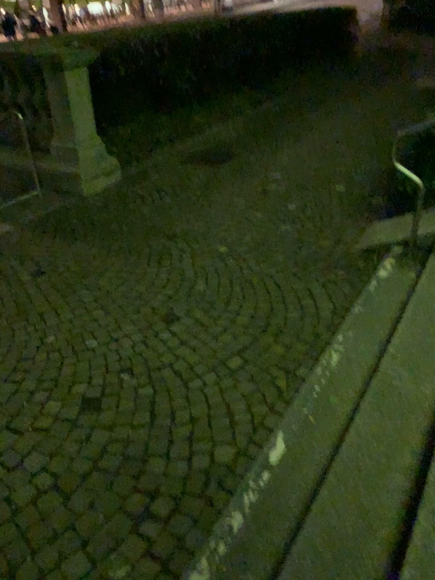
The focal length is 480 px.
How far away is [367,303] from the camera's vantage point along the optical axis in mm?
3123

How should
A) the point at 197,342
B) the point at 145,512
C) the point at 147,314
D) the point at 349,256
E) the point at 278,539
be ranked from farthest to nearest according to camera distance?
the point at 349,256 > the point at 147,314 > the point at 197,342 > the point at 145,512 > the point at 278,539

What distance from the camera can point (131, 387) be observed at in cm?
264

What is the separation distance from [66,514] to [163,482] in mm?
418

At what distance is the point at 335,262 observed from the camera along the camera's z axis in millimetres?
3725

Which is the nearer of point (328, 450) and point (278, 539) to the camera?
point (278, 539)

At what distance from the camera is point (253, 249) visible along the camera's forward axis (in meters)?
4.00

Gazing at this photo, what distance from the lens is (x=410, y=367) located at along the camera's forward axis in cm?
222

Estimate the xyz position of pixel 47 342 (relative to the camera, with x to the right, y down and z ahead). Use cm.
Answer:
(-107, 37, 304)

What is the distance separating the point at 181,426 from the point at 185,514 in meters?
0.48

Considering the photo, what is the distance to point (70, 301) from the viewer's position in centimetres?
346

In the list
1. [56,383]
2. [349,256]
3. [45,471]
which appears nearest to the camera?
[45,471]

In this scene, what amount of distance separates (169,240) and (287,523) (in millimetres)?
2821

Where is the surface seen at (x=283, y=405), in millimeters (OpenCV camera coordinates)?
(336, 614, 2412)

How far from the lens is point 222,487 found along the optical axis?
2037mm

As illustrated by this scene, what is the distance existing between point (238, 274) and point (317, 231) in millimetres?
1016

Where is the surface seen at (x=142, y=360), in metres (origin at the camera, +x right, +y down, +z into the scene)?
(-0.44, 0.46, 2.85)

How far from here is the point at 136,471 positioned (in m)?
2.16

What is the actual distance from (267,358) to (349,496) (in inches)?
43.9

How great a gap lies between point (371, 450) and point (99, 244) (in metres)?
3.01

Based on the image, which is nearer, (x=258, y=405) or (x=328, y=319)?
(x=258, y=405)

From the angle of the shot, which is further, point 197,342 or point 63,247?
point 63,247

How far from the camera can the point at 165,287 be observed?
11.6ft
